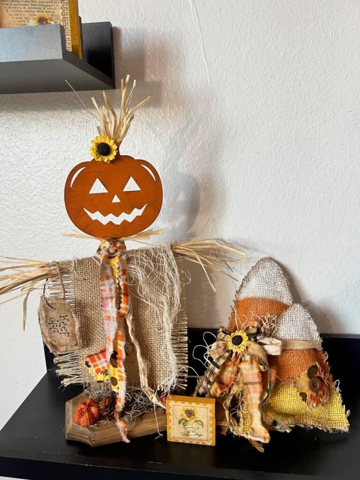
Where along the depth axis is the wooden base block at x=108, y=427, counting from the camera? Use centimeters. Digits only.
54.4
